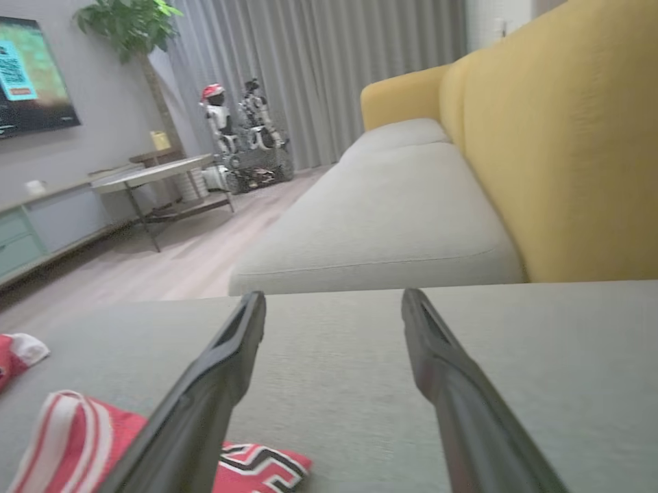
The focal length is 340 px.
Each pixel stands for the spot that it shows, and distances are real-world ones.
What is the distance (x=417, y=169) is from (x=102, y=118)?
9.979ft

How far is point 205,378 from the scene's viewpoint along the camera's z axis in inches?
2.86

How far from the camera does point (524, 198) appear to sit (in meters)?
0.574

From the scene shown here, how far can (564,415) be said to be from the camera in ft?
0.690

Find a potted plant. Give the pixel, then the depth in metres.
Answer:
(129,20), 3.090 metres

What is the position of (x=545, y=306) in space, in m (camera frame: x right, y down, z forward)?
(0.214, 0.059, 0.328)

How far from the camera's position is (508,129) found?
660mm

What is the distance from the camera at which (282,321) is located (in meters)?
0.398

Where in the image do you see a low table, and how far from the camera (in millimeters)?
(157, 178), 2094 millimeters

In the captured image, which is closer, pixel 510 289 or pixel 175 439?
pixel 175 439

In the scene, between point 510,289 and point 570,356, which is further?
point 510,289

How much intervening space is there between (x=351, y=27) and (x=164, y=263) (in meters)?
2.895

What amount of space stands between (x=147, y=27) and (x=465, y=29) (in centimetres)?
292.7

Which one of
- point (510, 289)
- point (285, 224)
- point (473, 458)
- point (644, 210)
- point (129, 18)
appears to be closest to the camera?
point (473, 458)

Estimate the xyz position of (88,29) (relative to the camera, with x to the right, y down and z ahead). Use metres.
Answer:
(-2.037, -1.836, 2.891)

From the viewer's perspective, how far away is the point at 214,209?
2.976 m

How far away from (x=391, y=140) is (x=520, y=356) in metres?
1.798

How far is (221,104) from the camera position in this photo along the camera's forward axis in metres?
3.720

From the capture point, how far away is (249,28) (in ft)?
11.842
